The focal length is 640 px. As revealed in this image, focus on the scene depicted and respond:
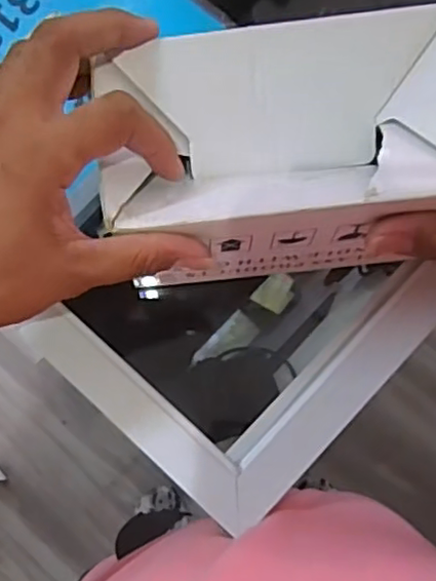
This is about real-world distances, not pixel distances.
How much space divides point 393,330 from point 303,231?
0.102m

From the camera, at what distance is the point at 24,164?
256 millimetres

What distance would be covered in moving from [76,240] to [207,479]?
15.7 centimetres

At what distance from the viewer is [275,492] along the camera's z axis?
34.9cm

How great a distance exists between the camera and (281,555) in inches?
11.79

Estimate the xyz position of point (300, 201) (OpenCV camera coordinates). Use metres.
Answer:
(0.037, -0.039, 0.295)

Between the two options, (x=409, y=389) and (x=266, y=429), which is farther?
(x=409, y=389)

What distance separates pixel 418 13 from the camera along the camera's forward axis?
0.313 m

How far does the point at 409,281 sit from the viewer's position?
38.1 centimetres

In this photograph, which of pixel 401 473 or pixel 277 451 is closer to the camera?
pixel 277 451

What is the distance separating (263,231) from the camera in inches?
12.15

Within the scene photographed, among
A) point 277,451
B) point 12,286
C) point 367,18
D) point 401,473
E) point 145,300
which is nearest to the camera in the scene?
point 12,286

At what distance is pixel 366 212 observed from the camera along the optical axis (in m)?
0.300

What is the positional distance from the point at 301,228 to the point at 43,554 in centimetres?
123.4

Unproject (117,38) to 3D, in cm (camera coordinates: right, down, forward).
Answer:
(-4.5, -11.1, 29.3)

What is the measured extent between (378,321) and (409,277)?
3.2 cm

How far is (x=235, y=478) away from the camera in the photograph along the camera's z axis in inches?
13.86

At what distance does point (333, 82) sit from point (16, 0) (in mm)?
230

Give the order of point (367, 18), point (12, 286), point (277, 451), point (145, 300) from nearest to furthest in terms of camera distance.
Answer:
point (12, 286) < point (367, 18) < point (277, 451) < point (145, 300)

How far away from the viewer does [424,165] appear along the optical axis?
302mm

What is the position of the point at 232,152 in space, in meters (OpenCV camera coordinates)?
(0.007, -0.068, 0.328)

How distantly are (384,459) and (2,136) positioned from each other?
1378 millimetres

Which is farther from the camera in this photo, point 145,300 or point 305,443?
point 145,300
